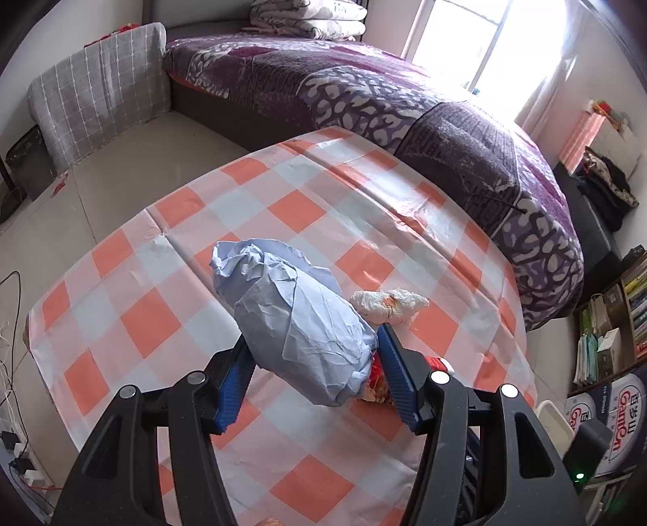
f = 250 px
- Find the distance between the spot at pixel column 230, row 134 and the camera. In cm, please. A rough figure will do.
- 78cm.
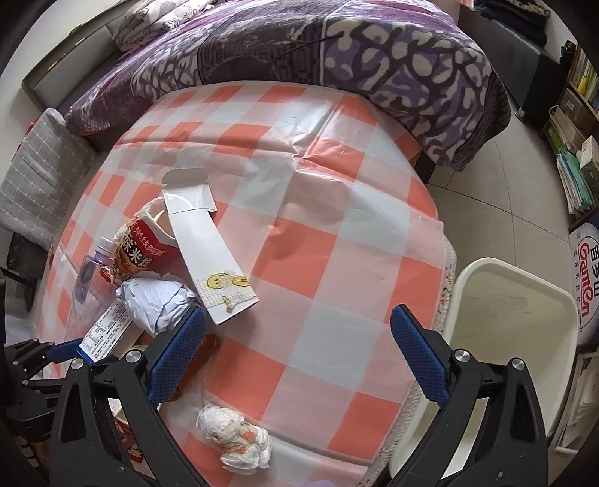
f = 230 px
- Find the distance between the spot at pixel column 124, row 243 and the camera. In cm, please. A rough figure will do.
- 16cm.
